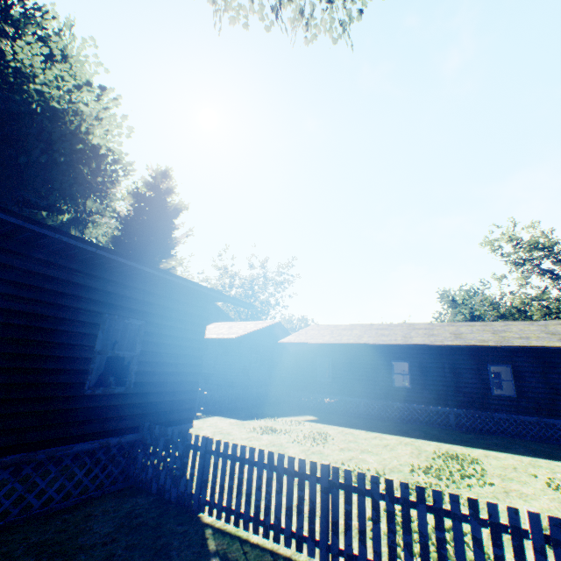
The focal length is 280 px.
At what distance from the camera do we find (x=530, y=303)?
3422cm

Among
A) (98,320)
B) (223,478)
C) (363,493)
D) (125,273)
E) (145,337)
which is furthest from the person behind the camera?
(145,337)

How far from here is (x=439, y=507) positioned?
11.8 ft

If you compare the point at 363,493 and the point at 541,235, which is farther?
the point at 541,235

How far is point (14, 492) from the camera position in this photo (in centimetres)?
557

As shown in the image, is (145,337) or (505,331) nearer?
(145,337)

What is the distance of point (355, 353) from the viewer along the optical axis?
752 inches

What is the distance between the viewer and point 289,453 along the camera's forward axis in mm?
9250

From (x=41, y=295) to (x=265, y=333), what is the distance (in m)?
20.1

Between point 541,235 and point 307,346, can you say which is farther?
point 541,235

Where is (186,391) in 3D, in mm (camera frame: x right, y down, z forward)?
(-2585, 3042, 7695)

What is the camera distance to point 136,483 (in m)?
6.03

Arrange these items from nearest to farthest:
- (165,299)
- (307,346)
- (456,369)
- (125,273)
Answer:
1. (125,273)
2. (165,299)
3. (456,369)
4. (307,346)

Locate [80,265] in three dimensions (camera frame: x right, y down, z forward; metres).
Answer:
(-4.04, -0.31, 5.65)

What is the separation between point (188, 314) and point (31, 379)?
365cm

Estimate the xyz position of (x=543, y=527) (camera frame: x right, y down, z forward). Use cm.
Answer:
(511, 478, 544)

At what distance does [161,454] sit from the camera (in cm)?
593

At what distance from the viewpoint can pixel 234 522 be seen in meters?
4.78

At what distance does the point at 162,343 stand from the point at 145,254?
11.2 m

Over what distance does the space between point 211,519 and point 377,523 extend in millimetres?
3001

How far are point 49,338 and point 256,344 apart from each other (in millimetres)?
18610

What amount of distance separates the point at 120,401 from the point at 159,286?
273 cm

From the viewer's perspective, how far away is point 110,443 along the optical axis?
5.75 m
